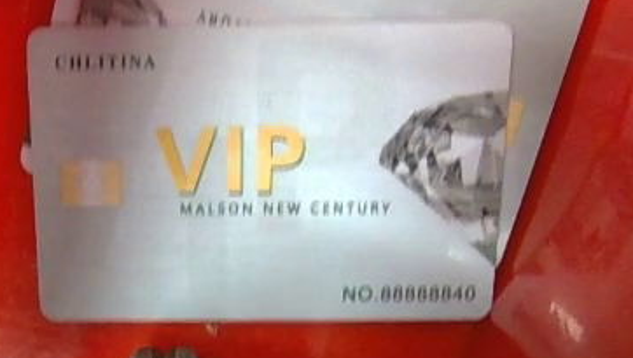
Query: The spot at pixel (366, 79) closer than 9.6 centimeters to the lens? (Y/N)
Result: N
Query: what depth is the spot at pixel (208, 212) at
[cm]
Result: Close to 14.3 centimeters.
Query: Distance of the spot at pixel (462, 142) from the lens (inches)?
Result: Somewhere near 5.8 inches.
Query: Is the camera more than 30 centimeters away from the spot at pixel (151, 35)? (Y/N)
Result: N
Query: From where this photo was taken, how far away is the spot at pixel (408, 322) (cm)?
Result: Looks like 15.1 centimeters.
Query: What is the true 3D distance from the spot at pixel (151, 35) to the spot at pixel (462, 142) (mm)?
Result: approx 60 millimeters
